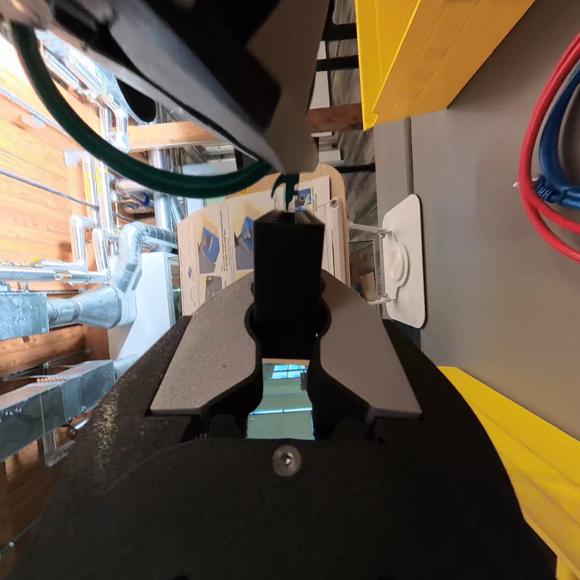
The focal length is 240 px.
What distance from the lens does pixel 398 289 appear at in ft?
1.582

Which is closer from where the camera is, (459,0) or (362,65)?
(459,0)

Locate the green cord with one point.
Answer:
[132, 169]

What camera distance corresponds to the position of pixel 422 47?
0.719 ft

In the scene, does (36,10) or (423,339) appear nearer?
(36,10)

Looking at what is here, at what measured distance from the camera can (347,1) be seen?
3.050 meters

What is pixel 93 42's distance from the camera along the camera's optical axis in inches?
3.20

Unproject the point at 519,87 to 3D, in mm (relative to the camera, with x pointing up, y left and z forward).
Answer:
(178, -202, 214)

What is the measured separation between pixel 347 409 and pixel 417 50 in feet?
1.019

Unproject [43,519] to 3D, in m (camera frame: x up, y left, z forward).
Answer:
(-0.042, 0.045, 0.045)

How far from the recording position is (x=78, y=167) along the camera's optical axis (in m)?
2.810

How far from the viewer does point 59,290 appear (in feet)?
8.420

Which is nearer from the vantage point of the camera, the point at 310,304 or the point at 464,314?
the point at 310,304

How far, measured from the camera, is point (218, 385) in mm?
68

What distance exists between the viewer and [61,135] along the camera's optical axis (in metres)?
2.504

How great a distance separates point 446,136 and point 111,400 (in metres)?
0.423

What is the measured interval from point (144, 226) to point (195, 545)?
10.571ft

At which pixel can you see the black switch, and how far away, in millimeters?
(287,266), 83 millimeters

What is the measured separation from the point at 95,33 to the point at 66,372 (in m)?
2.829
